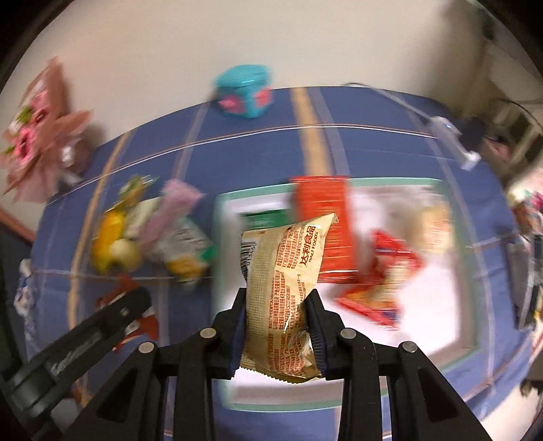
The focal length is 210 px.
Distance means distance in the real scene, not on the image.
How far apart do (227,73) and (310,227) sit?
333 millimetres

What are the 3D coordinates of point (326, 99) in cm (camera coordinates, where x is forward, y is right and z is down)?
(33.6, 10.2, -27.5)

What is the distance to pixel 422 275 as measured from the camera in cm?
19.9

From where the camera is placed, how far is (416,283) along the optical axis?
0.645 feet

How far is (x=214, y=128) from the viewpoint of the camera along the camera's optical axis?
1.077ft

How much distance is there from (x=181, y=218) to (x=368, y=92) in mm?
452

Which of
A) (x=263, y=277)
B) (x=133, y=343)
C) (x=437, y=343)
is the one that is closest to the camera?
(x=263, y=277)

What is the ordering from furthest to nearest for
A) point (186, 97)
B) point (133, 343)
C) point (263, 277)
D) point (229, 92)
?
point (186, 97) > point (229, 92) > point (133, 343) > point (263, 277)

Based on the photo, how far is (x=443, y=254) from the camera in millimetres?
203

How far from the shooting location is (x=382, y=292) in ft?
0.534

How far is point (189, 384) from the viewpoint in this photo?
0.159 feet

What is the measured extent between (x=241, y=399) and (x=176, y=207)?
23.1 centimetres

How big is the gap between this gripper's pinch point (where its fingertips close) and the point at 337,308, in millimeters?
100

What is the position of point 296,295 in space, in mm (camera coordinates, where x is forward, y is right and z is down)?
(97, 10, 27)

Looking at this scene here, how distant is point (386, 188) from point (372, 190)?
2.0 centimetres

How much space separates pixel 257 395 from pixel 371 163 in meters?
0.328

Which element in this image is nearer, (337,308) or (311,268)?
(311,268)

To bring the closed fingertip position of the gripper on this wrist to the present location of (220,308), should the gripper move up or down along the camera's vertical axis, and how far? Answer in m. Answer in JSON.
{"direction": "down", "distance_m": 0.030}

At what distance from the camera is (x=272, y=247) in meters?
0.105

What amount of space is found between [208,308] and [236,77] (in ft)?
1.115

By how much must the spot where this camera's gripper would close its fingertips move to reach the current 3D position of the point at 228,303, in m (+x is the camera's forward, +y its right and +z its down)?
(0.073, -0.049, 0.029)

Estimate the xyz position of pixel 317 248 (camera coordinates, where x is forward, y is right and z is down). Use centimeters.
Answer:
(10.7, 2.2, 0.5)

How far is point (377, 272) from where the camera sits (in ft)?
0.580

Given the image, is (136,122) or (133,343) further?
(136,122)

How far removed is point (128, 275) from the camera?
23.8 centimetres

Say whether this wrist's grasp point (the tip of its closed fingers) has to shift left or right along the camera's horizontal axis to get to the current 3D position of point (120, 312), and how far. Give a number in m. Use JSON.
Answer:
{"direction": "left", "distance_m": 0.095}

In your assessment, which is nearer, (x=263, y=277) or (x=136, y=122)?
(x=263, y=277)
